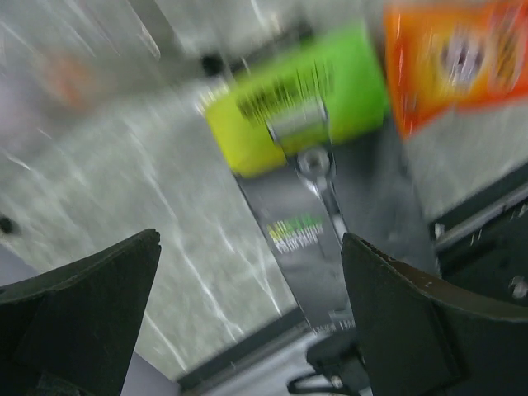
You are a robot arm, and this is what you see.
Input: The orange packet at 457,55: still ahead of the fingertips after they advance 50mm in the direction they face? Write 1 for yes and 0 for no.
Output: 1
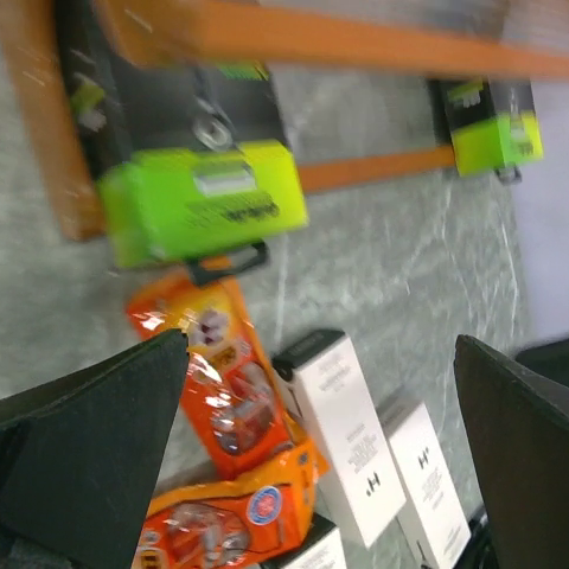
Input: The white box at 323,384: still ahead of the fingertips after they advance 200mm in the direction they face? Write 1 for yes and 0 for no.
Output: 0
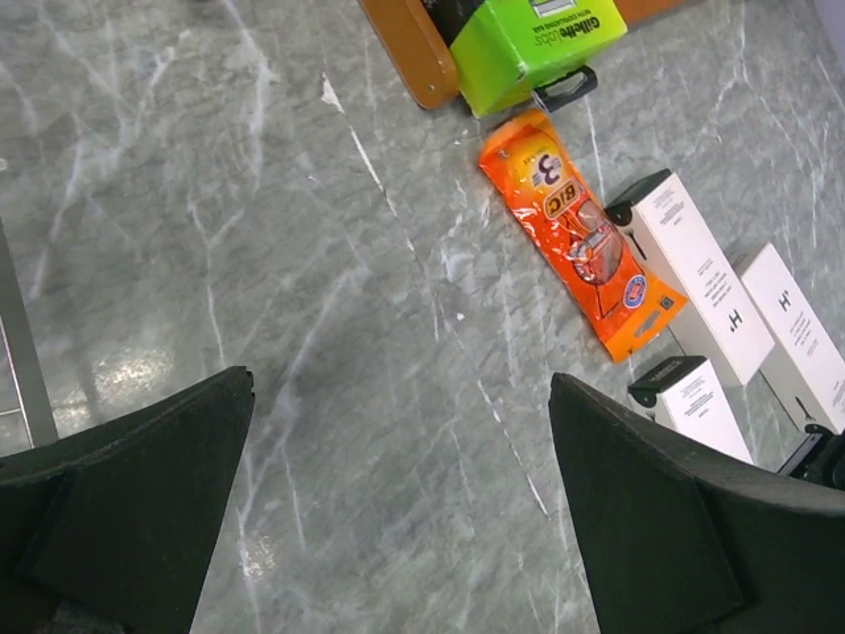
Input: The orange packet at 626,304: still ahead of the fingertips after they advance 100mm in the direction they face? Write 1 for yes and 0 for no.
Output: 1
